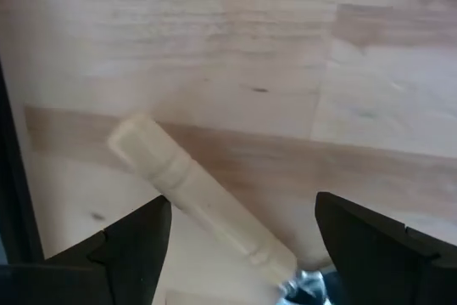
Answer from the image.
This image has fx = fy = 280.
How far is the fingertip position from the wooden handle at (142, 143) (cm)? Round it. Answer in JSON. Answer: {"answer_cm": 4}
